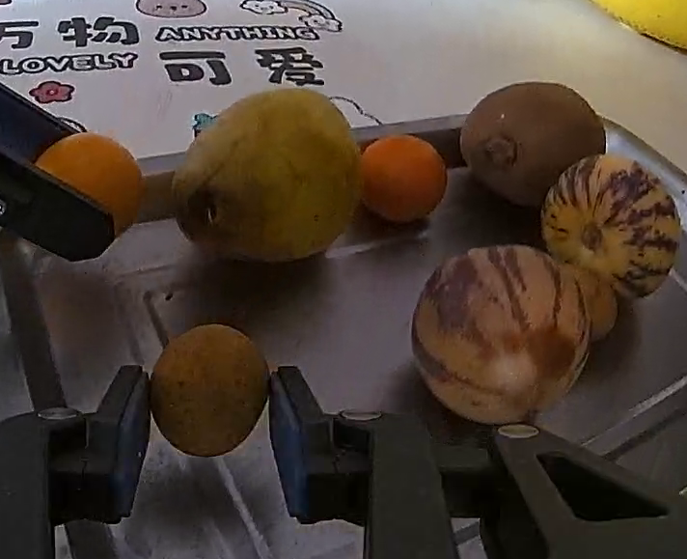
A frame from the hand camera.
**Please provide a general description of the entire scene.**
A metal tray holds an assortment of fruit, including orange, yellow, brown and purple-striped pieces. Black gripper fingers in the foreground are positioned on either side of a small brownish fruit. Behind the tray is a pale surface printed with Chinese characters, English words and cartoon drawings.

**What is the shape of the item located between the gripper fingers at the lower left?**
Roughly spherical

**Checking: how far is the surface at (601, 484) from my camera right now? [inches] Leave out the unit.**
3.3

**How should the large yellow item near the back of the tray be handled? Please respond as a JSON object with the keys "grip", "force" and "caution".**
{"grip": "support it from both sides", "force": "gentle", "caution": "avoid bruising the skin or letting it roll"}

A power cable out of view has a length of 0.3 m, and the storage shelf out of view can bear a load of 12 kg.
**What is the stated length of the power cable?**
The stated length of the power cable is 0.3 m.

